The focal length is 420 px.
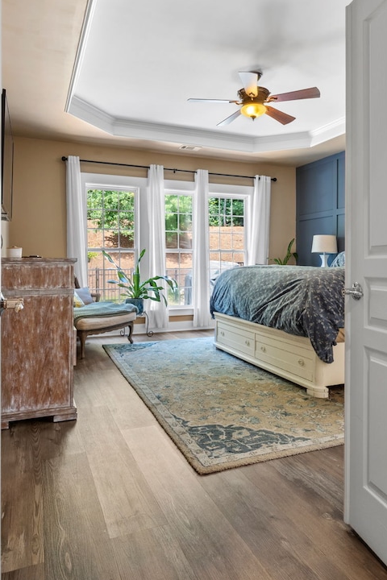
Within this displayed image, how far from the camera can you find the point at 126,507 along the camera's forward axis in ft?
6.16

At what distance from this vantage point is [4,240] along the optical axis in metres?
4.83

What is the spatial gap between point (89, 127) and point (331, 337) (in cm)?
366

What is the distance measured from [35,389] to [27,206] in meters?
3.33

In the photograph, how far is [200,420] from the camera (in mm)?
2737

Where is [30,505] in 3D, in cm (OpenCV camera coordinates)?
(-68, 90, 190)

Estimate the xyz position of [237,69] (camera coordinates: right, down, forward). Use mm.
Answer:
(408, -2051, 3757)

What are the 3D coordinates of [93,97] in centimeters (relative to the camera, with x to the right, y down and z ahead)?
(-108, -208, 448)

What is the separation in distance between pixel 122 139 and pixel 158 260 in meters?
1.70

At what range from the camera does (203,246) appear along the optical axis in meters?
6.21

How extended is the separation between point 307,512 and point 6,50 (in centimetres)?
346

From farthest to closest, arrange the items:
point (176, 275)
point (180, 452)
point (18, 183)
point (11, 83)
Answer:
1. point (176, 275)
2. point (18, 183)
3. point (11, 83)
4. point (180, 452)

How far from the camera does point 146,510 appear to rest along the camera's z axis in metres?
1.85

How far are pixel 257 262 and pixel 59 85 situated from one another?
3843 millimetres

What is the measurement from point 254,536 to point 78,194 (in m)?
4.74

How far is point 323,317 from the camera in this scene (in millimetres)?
3079

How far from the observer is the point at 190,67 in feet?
12.2

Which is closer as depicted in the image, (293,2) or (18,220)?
(293,2)

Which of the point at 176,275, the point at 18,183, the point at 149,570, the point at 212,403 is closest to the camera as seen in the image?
the point at 149,570

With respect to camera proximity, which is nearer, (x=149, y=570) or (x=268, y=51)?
(x=149, y=570)

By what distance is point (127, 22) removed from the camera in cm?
300

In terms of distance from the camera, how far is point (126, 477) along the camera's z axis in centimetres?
212
